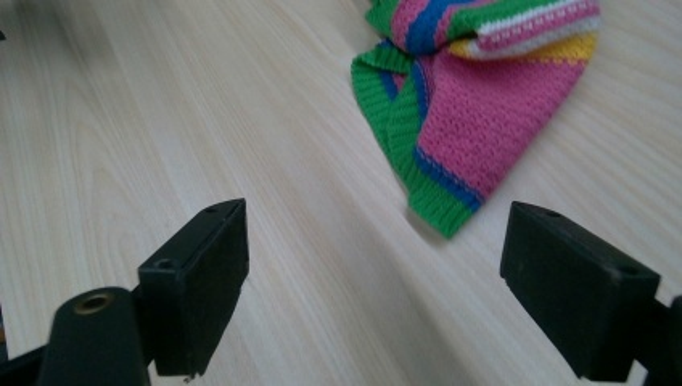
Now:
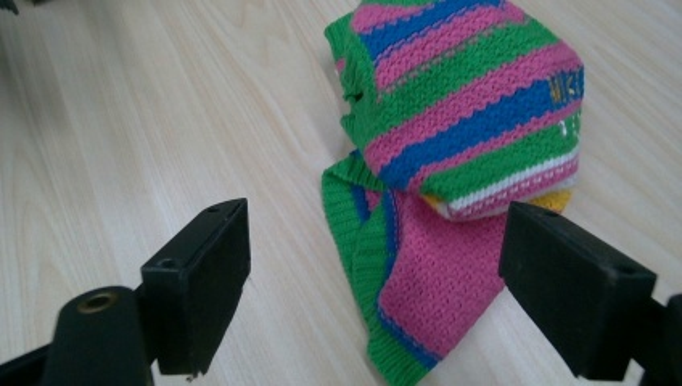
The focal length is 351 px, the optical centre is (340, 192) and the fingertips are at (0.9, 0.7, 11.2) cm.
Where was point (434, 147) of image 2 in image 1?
out of view
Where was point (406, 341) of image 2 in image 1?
[447, 180]
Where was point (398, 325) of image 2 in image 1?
[437, 162]
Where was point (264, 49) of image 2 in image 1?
out of view
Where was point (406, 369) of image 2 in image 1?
[448, 210]
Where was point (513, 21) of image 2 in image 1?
out of view
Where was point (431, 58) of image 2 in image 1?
out of view
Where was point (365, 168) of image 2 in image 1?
[392, 52]
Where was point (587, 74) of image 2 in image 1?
out of view
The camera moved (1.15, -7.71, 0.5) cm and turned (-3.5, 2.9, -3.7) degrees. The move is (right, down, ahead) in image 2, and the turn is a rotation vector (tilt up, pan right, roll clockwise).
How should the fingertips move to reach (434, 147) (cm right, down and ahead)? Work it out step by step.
Match in image 1: out of view, so can't triangulate
Depth ≈ 15.3 cm
Right of the camera = (x - centre x) · depth / focal length = (434 - 340) · 15.3 / 351 = 4.1 cm
Down from the camera = (y - centre y) · depth / focal length = (147 - 192) · 15.3 / 351 = -2.0 cm
Offset = (right, down, depth) - fingertips = (4.1, -2.0, 15.3) - (0.9, 0.7, 11.2) = (3.2, -2.7, 4.1) cm
Between the fingers? no
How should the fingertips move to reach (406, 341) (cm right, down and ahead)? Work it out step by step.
Match in image 1: (447, 180)
Lens distortion: small
Without the rotation = (447, 180) rotated by (3.5, -2.9, 3.7) degrees = (429, 165)
Parallax in y = 165 - 341 = -176 px
Pixels from centre = 165 - 192 = -27 px
Depth = (focal length · move down - pixels from centre · move ahead) / parallax = (351 · (-7.71) - (-27) · 0.5) / (-176) = (-2706.21 - (-13.5)) / (-176) = -2692.71 / (-176) = 15.3 cm
Right of the camera = (x - centre x) · depth / focal length = (406 - 340) · 15.3 / 351 = 2.9 cm
Down from the camera = (y - centre y) · depth / focal length = (341 - 192) · 15.3 / 351 = 6.5 cm
Offset = (right, down, depth) - fingertips = (2.9, 6.5, 15.3) - (0.9, 0.7, 11.2) = (2.0, 5.8, 4.1) cm
Between the fingers? no
